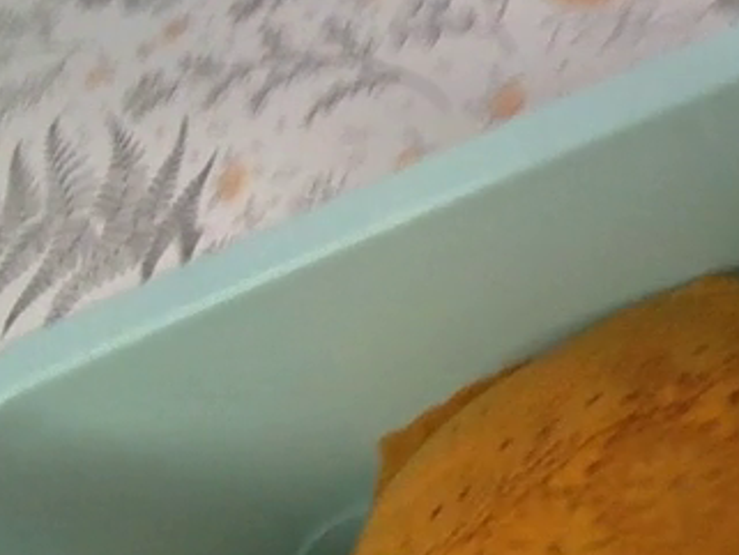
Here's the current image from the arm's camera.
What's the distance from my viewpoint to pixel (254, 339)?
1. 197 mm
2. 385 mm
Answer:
1. 197 mm
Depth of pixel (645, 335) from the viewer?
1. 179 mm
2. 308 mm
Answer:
1. 179 mm
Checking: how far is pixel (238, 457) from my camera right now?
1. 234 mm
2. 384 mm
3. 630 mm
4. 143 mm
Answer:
1. 234 mm
